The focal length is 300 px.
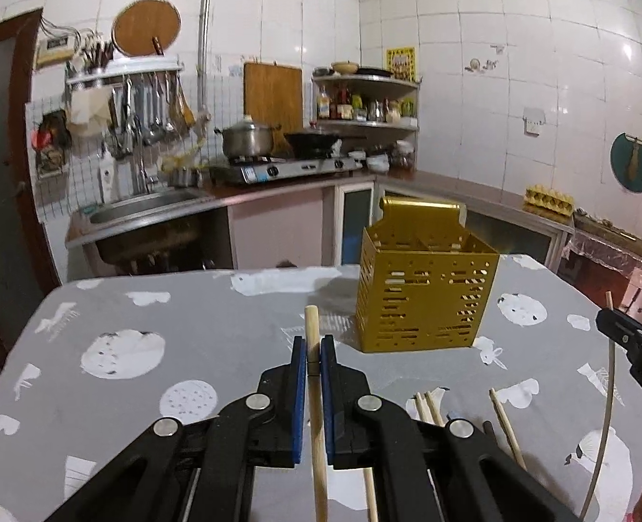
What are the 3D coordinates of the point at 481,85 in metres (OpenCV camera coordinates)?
(1.049, -1.150, 1.466)

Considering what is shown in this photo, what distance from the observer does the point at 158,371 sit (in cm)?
28.4

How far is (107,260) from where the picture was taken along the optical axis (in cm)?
88.9

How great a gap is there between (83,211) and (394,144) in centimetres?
200.2

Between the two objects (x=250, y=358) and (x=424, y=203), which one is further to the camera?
(x=424, y=203)

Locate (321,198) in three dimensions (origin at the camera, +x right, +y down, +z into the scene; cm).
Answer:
(0.6, -31.5, 147.7)

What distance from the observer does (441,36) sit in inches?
59.18

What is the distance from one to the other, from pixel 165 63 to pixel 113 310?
134.8 cm

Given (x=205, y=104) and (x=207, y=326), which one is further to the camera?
(x=205, y=104)

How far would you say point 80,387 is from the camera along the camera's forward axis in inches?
9.13

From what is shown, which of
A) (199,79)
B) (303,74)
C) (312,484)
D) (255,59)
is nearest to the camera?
(312,484)

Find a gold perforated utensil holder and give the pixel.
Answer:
(422, 297)

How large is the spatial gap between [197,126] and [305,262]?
3.081 ft

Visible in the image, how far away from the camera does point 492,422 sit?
0.232 meters

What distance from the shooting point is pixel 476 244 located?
0.344 m

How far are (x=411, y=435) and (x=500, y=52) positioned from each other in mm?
2153

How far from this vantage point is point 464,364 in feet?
1.026

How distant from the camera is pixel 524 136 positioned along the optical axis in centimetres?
138.8
